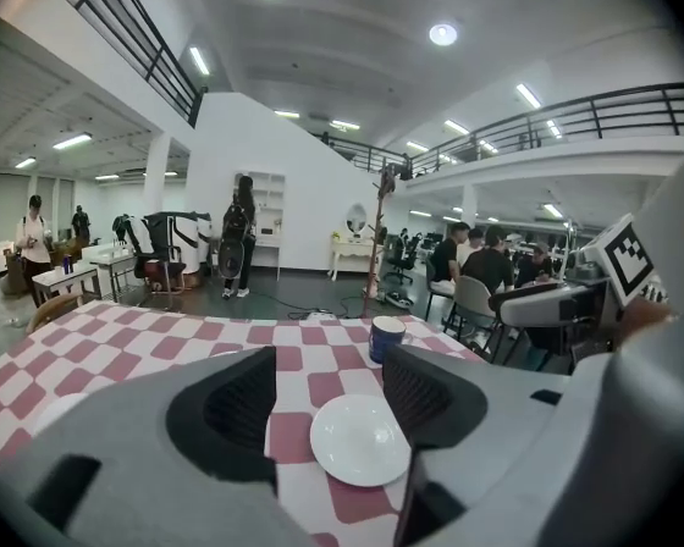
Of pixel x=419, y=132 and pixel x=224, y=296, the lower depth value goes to pixel x=224, y=296.
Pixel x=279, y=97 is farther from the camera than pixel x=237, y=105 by 8ft.
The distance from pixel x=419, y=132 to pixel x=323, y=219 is 20ft.
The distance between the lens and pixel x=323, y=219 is 12ft.
